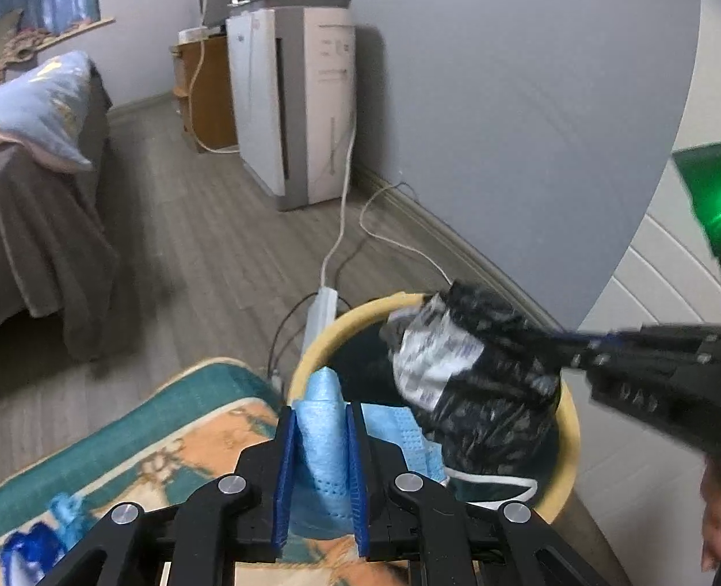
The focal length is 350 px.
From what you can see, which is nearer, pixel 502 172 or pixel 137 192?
pixel 502 172

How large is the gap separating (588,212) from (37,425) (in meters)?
1.08

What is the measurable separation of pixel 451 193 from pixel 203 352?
0.63 m

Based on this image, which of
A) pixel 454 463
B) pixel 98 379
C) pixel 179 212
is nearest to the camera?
pixel 454 463

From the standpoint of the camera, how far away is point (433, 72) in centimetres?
66.4

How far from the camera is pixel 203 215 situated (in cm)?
95.1

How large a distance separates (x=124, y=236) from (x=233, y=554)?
1079mm

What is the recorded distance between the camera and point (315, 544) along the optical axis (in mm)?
207

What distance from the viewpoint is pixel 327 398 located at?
0.389 ft

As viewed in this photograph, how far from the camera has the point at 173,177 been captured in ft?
3.78

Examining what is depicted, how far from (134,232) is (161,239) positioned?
12.7 centimetres

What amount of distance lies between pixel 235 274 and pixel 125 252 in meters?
0.36

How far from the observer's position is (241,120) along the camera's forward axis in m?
0.99

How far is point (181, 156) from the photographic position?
1.31m

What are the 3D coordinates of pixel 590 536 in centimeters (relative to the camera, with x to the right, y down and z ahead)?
(40.0, 38.1, 39.0)

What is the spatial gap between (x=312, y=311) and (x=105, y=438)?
1.497 feet

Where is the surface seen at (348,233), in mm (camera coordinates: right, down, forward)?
(-28, -155, 911)

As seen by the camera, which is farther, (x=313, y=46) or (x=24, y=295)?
(x=313, y=46)

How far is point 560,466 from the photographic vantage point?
0.24m

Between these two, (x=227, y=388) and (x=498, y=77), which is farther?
(x=498, y=77)

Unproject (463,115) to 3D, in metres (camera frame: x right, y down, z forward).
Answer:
(0.220, -0.373, 0.655)

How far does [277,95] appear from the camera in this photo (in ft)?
2.46

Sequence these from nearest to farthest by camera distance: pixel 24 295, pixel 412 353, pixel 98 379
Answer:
1. pixel 412 353
2. pixel 24 295
3. pixel 98 379
